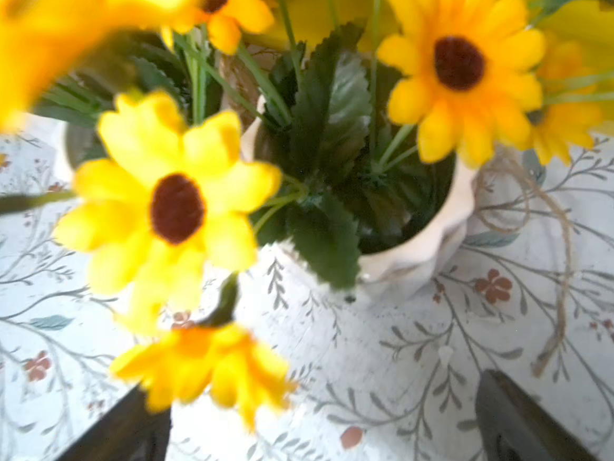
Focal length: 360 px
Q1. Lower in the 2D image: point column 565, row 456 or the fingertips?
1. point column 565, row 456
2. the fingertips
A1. 1. point column 565, row 456

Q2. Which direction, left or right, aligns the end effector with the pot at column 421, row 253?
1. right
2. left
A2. 1. right

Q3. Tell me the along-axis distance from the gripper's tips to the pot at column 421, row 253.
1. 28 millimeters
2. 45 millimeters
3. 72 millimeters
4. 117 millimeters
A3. 1. 28 millimeters

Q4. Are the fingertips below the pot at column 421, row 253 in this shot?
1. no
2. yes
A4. 2. yes

